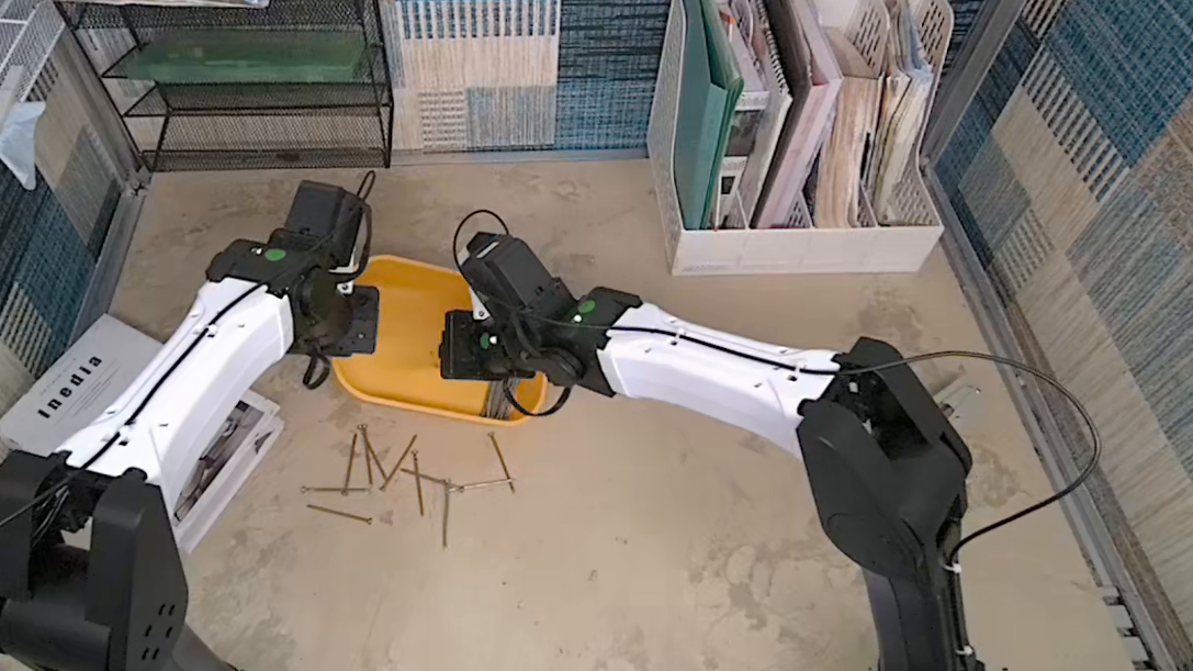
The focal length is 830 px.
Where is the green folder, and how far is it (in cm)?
(705, 81), 86.6 cm
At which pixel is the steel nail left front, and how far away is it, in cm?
(326, 509), 90.0 cm
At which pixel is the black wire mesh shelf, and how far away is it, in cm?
(217, 45), 109.5 cm
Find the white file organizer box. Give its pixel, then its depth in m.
(791, 118), 0.901 m
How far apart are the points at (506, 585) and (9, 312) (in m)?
0.644
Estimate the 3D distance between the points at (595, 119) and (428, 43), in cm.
27.7
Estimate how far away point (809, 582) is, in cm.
85.3
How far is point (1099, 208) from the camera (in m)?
0.920
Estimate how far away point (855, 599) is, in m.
0.841
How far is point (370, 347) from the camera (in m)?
0.786
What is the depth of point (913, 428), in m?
0.531
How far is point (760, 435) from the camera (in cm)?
57.6
